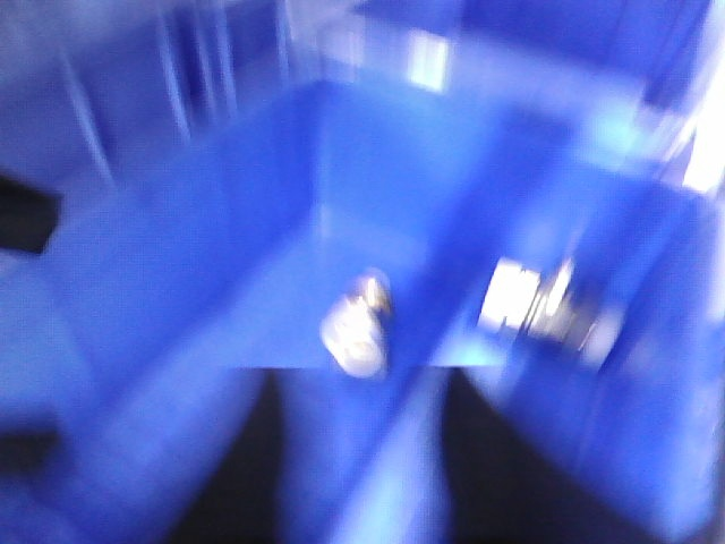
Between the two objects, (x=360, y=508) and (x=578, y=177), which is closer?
(x=360, y=508)

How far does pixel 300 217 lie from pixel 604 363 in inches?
10.92

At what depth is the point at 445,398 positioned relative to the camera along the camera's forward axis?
0.11 m

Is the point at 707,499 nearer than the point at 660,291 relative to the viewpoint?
Yes

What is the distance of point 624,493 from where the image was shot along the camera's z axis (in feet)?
0.82

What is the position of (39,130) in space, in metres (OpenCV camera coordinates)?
(-0.200, -0.076, 0.350)

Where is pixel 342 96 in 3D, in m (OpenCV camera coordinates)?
(-0.016, -0.130, 0.466)

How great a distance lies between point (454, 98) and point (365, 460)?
0.933 ft

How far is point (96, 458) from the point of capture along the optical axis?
34.8 centimetres

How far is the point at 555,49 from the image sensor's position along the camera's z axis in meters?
0.77

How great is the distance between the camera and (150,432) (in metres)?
0.37

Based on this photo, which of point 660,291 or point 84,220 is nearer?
point 84,220

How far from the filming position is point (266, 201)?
1.503 feet

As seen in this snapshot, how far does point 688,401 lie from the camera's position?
0.25 meters

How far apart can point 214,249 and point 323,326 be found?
0.10 meters

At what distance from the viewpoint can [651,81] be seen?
726mm

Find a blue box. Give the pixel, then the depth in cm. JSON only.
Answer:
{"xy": [341, 204], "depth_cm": 52.3}

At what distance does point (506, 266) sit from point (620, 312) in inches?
3.69
